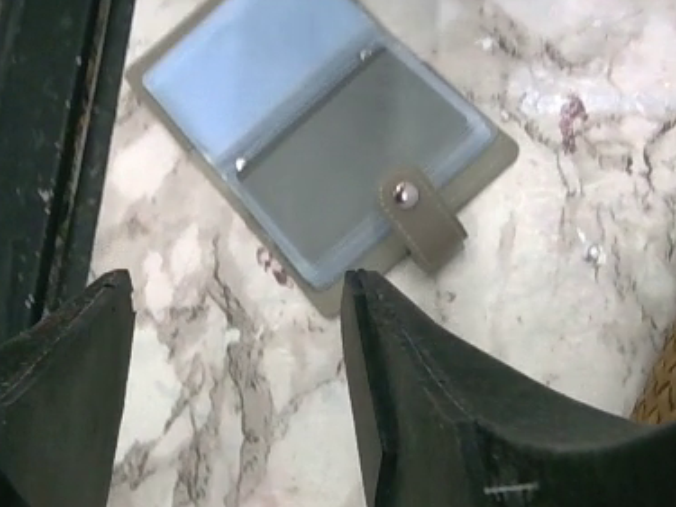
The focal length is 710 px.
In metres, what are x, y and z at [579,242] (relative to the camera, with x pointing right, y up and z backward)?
(0.091, 0.005, -0.279)

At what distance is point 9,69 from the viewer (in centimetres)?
35.7

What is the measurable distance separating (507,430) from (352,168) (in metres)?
0.23

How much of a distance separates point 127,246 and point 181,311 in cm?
4.2

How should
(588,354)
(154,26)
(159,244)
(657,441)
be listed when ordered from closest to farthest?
(657,441), (588,354), (159,244), (154,26)

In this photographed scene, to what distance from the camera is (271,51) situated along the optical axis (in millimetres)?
315

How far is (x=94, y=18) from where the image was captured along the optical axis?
359mm

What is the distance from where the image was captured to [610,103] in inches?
11.42

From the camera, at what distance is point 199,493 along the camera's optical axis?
0.28 metres

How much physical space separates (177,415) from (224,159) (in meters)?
0.11

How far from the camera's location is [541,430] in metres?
0.07

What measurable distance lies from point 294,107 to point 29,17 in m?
0.17

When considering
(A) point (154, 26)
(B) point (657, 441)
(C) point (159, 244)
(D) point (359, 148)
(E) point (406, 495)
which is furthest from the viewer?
(A) point (154, 26)

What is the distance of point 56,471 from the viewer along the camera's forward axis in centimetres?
9.6

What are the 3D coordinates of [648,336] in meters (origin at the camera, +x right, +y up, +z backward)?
(0.110, -0.029, -0.267)

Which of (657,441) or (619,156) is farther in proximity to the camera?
(619,156)

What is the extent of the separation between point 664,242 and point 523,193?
0.173 feet

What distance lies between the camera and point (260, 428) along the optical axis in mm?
286

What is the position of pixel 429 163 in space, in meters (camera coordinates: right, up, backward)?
(0.036, 0.036, -0.284)

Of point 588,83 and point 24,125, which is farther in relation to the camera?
point 24,125

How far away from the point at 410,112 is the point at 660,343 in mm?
126

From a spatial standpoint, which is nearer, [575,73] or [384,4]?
[575,73]

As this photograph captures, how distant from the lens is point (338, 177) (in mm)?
291
